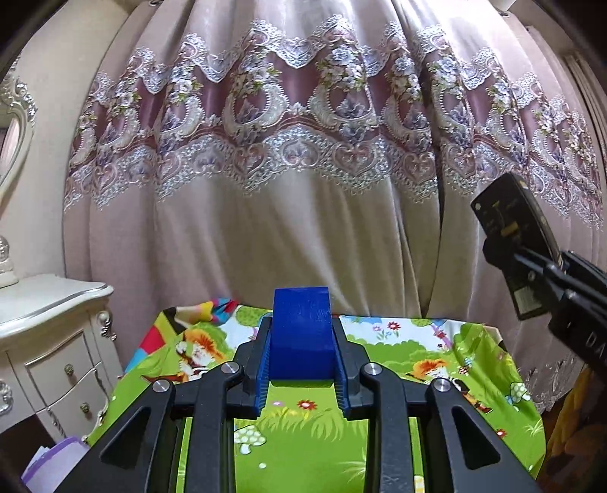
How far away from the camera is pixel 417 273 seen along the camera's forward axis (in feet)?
2.206

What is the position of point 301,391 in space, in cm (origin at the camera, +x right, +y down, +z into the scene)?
(0.5, 27.4, 44.0)

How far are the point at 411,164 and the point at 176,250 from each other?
73.3 centimetres

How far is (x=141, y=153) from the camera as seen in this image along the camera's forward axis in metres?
0.597

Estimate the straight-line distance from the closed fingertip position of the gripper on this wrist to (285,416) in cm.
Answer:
34.0

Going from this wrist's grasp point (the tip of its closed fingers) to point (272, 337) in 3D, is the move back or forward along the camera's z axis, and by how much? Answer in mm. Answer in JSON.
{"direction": "back", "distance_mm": 28}

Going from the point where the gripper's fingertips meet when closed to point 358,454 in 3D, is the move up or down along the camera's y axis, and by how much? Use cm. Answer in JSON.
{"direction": "down", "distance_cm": 26.6}

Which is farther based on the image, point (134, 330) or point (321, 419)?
point (134, 330)

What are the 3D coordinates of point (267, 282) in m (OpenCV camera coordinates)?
(-0.098, 0.065, 0.720)

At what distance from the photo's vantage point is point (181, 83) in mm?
505

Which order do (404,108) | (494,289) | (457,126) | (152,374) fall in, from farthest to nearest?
1. (494,289)
2. (404,108)
3. (457,126)
4. (152,374)

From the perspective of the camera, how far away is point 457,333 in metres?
0.558

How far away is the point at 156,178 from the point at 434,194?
81.1cm

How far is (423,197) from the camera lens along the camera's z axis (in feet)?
1.911

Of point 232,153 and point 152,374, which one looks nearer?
point 152,374

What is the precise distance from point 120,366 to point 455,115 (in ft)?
3.932

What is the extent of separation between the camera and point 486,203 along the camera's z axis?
0.342 ft

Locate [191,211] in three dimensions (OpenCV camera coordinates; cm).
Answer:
(-32.3, -15.3, 64.0)

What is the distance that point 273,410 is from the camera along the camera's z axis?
1.233 feet

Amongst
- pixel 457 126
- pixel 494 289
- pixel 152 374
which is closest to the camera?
pixel 152 374

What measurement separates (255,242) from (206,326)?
11.05 inches

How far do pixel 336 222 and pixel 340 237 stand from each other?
0.153 ft

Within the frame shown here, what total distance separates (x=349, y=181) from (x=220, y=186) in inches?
15.02

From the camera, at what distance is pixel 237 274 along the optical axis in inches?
29.04

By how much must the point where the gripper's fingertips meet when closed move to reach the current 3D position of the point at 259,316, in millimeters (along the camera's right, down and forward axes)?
(-131, 146, 616)

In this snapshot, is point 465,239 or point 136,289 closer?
point 465,239

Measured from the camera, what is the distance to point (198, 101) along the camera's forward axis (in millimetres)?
571
